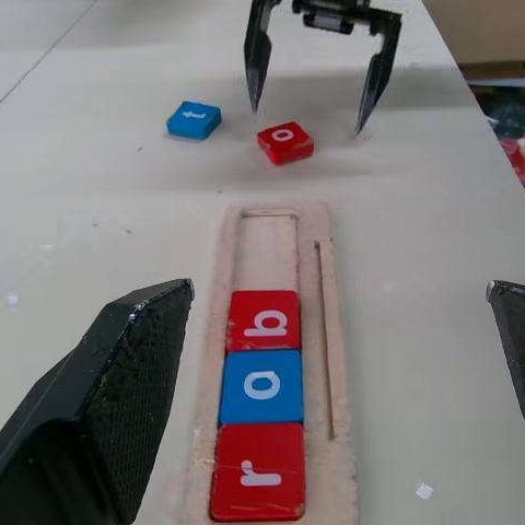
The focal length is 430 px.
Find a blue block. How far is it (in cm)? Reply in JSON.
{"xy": [261, 393], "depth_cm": 16.6}
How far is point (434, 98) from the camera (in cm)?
34.1
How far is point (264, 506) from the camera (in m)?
0.140
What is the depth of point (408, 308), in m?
0.204
